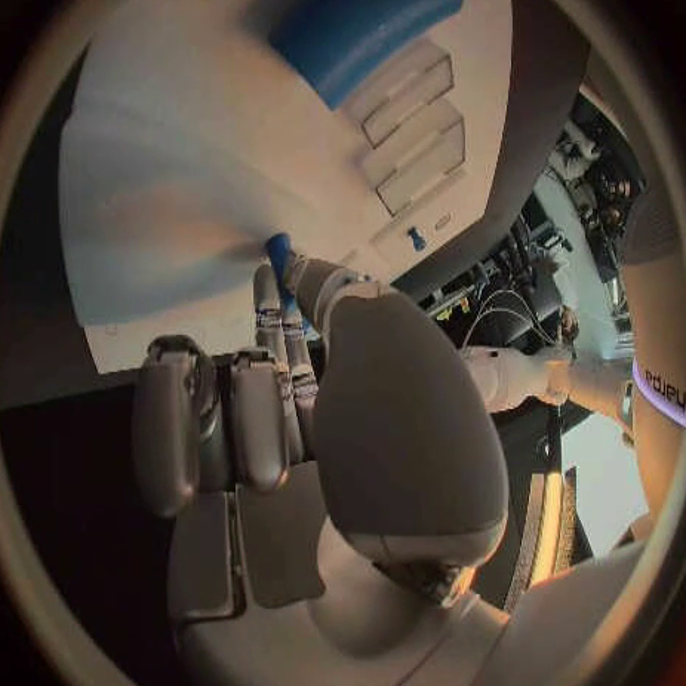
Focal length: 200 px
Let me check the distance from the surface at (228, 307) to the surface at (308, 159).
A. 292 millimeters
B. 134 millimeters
B
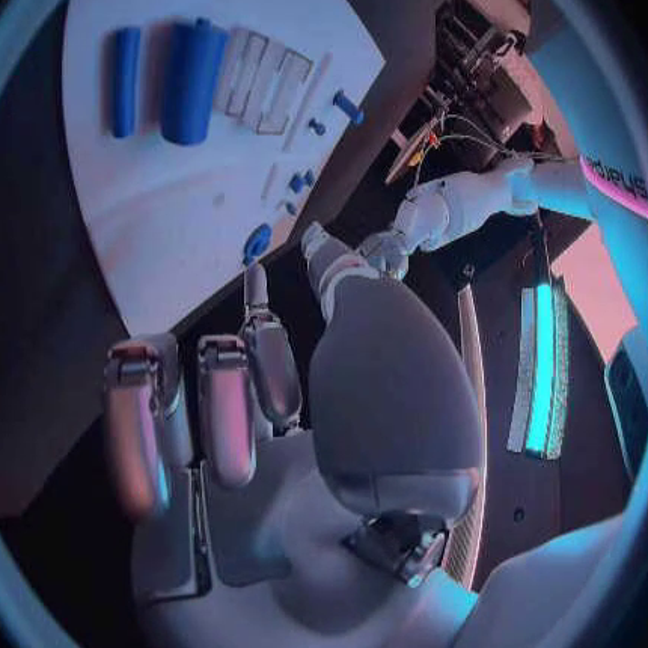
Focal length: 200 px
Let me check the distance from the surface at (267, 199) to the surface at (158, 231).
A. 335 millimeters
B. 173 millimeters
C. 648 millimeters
B
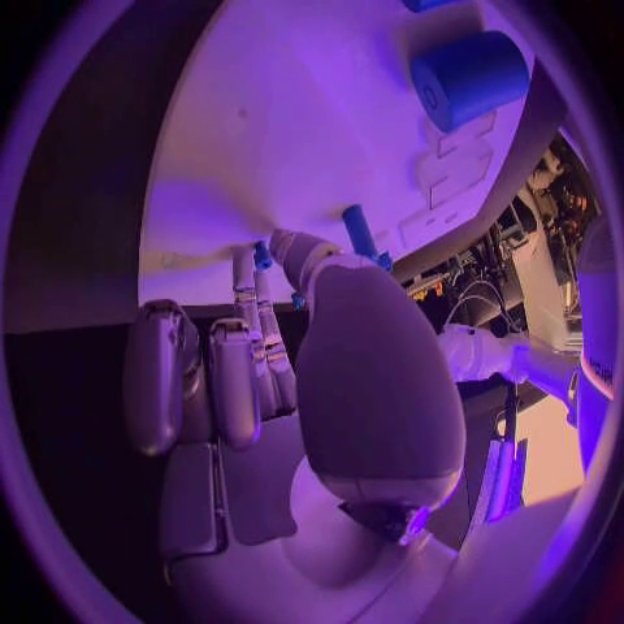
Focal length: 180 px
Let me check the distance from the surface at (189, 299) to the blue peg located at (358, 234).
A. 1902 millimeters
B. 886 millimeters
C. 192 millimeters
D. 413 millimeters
C
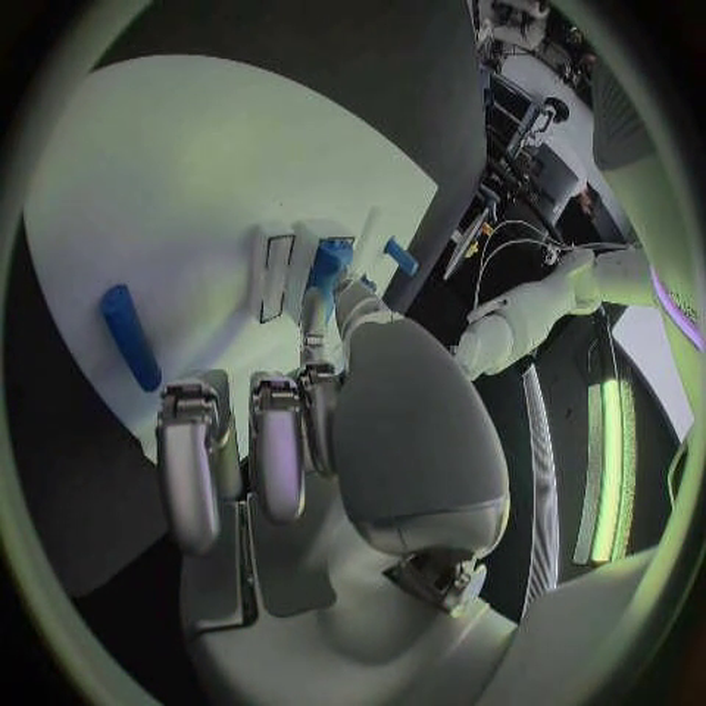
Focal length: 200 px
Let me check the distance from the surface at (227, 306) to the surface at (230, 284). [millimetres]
14 millimeters
